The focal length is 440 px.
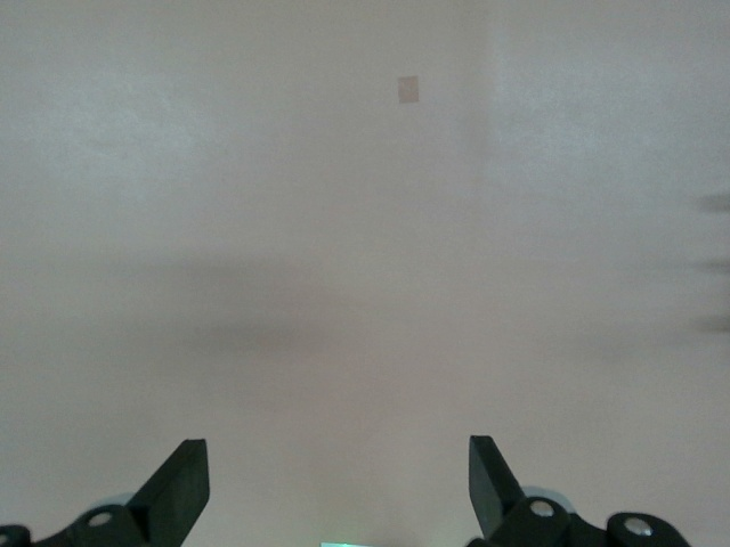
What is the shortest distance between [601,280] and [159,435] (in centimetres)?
64.0

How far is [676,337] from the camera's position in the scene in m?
0.564

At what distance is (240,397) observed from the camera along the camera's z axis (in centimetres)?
61.2

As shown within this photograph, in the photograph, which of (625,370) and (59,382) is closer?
(625,370)

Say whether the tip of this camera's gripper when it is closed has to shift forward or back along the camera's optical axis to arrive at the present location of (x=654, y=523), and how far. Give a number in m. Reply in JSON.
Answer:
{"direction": "back", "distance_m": 0.070}

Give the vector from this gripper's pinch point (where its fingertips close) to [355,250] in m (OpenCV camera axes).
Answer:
(-0.007, -0.098, 0.398)

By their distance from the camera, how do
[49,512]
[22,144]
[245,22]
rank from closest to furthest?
[245,22], [22,144], [49,512]

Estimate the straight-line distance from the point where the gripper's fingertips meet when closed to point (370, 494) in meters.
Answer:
0.531

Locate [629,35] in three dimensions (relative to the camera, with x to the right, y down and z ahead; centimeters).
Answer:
(29.6, -27.6, 49.7)

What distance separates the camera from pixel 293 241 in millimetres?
564

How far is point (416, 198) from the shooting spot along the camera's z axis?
546 millimetres

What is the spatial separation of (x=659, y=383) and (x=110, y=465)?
78.0 centimetres

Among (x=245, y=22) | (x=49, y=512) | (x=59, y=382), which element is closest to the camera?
(x=245, y=22)

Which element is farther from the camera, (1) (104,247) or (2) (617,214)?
(1) (104,247)

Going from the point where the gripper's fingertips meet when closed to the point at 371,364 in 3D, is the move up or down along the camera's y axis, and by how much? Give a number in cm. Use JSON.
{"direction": "down", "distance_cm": 5.2}

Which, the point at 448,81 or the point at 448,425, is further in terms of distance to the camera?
the point at 448,425

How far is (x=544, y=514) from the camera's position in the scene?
0.101m

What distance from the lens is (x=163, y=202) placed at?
0.563 m

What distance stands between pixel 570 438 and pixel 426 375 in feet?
0.716

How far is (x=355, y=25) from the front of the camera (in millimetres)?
510

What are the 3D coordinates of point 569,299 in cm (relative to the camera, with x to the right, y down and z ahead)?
(25.6, 2.6, 56.1)

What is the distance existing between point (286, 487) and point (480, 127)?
0.557 m

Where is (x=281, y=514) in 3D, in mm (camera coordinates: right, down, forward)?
(-129, 349, 648)

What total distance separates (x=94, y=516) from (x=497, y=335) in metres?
0.528

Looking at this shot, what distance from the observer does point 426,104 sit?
1.717 ft

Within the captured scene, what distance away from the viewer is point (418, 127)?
1.735ft

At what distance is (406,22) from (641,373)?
1.739 feet
